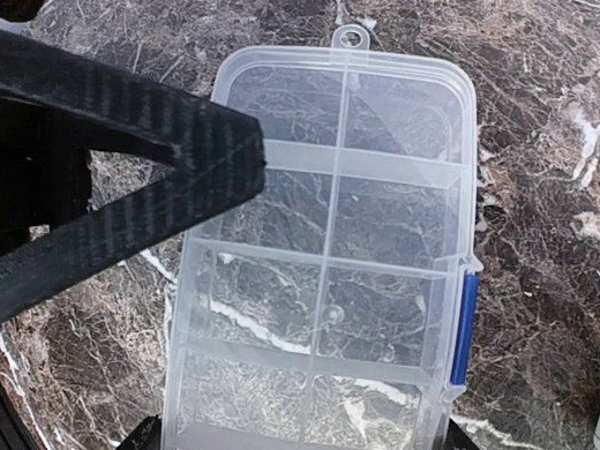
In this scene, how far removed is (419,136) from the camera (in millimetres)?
95

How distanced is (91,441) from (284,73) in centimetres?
24.2

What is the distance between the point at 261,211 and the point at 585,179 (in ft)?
0.46

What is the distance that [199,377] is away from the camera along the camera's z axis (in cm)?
9.7

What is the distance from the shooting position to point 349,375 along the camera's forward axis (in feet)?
0.30

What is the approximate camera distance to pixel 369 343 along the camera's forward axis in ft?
0.30

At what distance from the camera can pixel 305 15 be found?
0.20 meters

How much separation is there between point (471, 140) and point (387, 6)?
0.431 feet

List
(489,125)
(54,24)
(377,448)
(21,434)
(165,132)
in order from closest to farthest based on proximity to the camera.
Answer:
(165,132), (377,448), (489,125), (21,434), (54,24)

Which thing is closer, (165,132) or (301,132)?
(165,132)

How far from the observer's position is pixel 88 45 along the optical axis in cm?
26.0

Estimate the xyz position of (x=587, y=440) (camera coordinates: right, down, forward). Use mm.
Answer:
(126, 92, 122)

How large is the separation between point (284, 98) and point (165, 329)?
0.472ft

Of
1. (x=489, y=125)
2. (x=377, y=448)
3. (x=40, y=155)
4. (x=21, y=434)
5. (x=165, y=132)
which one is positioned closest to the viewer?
(x=165, y=132)

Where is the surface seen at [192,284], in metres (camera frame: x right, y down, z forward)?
(-0.028, 0.015, 0.100)

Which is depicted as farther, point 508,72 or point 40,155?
point 508,72

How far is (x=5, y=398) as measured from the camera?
9.36 inches

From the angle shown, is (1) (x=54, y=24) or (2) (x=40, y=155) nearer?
(2) (x=40, y=155)

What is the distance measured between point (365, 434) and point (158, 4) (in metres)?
0.28

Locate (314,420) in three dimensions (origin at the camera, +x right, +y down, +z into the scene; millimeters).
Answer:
(4, 48, 90)

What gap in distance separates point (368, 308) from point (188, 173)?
5.4 centimetres

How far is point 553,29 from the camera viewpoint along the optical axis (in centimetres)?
15.3

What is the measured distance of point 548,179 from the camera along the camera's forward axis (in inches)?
5.78
